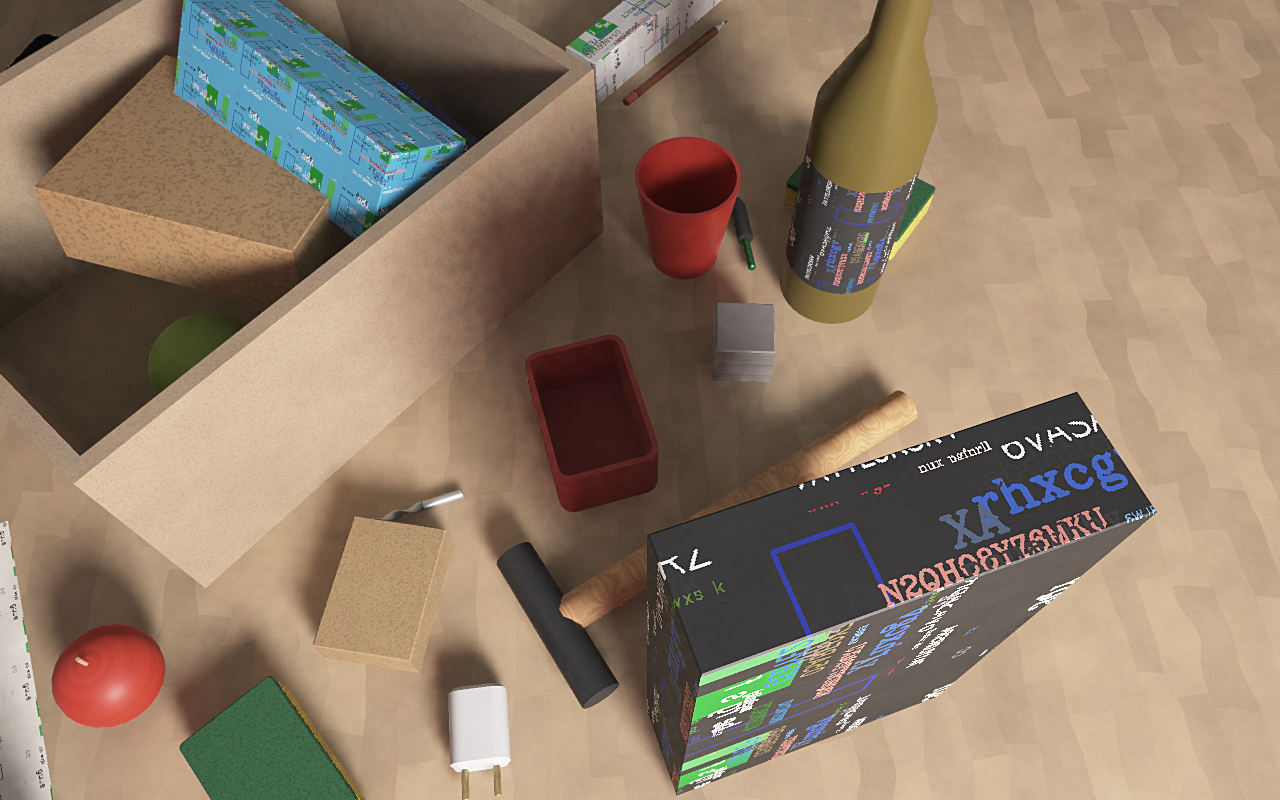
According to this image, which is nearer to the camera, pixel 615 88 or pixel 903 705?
pixel 903 705

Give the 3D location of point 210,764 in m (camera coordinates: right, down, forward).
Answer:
(-0.251, 0.213, 0.562)

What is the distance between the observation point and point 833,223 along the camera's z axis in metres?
0.65

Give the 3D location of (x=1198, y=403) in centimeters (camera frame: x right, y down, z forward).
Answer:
(41.2, 0.3, 70.9)

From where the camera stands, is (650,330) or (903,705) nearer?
(903,705)

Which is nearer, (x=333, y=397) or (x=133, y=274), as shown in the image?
(x=333, y=397)

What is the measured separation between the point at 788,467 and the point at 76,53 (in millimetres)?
569

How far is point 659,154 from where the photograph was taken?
72.2 centimetres

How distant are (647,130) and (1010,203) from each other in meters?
0.32

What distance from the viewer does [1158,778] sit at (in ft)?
1.91

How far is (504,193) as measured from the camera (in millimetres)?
647

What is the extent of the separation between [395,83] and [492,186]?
203mm

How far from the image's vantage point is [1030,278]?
0.77m

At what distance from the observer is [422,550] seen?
625 mm

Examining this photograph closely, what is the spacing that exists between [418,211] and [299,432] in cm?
16.5

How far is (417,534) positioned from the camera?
0.63 metres

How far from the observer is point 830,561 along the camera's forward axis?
1.097ft
